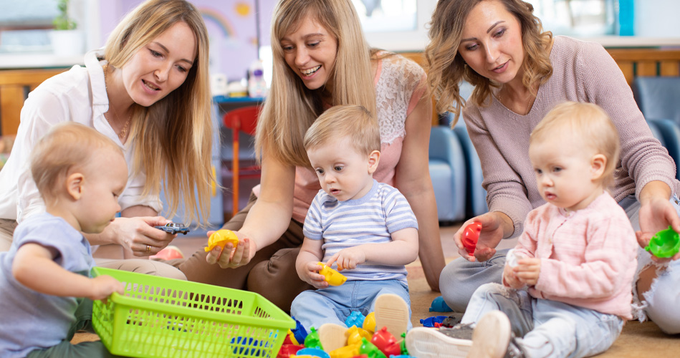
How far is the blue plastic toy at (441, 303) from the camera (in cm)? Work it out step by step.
Edge pixels: (429, 310), (452, 310)
Actual size ≈ 6.4 cm
Apparent size = 452 - 429 = 23 px
Focal length ≈ 610 px
Depth = focal length · actual size / apparent size = 610 · 6.4 / 23 = 169.7 cm
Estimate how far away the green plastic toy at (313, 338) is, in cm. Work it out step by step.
Edge pixels: (313, 327), (313, 348)
Actual size ≈ 3.9 cm
Apparent size = 348 - 327 = 21 px
Depth = focal length · actual size / apparent size = 610 · 3.9 / 21 = 113.3 cm
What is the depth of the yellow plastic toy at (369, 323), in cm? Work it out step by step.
Edge pixels: (373, 311), (369, 332)
Actual size ≈ 4.4 cm
Apparent size = √((373 - 369)² + (332 - 311)²) = 21 px
Depth = focal length · actual size / apparent size = 610 · 4.4 / 21 = 127.8 cm
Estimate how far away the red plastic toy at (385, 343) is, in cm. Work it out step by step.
Edge pixels: (377, 330), (399, 354)
Actual size ≈ 6.3 cm
Apparent size = √((399 - 377)² + (354 - 330)²) = 33 px
Depth = focal length · actual size / apparent size = 610 · 6.3 / 33 = 116.5 cm
